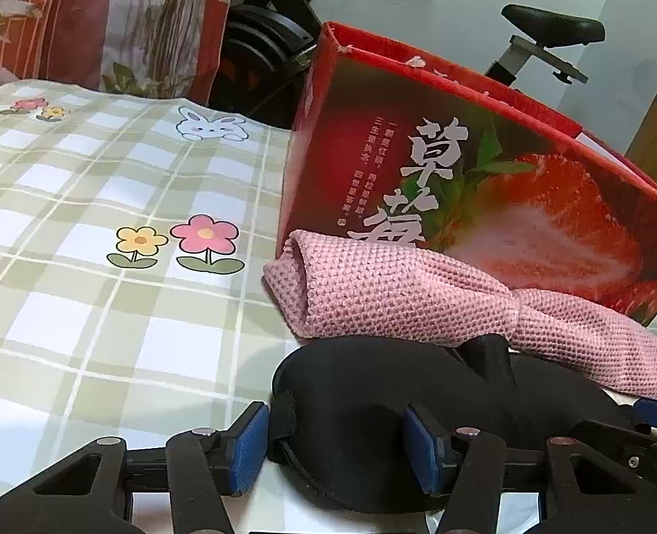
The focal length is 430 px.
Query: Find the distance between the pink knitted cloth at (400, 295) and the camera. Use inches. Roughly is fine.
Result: 8in.
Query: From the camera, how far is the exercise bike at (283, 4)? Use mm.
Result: 915mm.
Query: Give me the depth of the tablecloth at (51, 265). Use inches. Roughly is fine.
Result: 8in.
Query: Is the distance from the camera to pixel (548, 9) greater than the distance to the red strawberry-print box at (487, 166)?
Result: Yes.
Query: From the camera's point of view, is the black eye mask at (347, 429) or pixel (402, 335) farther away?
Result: Pixel (402, 335).
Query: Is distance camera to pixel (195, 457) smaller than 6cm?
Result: No.
